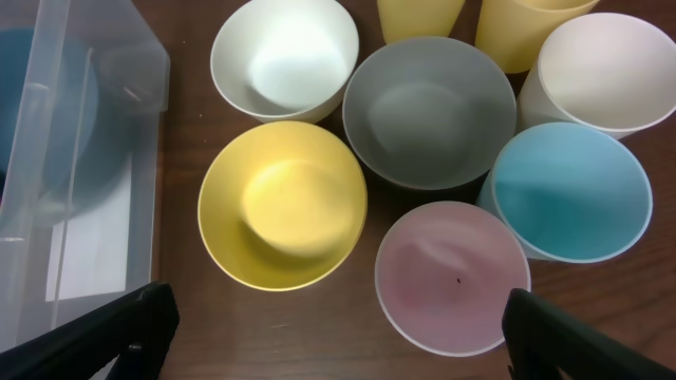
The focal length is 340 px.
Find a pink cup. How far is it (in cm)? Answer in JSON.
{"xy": [451, 264], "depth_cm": 24.8}
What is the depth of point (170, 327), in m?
0.094
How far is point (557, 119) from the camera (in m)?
0.197
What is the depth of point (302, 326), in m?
0.253
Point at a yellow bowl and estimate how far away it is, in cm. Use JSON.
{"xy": [282, 205], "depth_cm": 27.8}
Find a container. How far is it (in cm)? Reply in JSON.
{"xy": [90, 94], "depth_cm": 21.8}
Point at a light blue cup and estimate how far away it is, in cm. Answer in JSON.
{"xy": [566, 193], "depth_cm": 23.1}
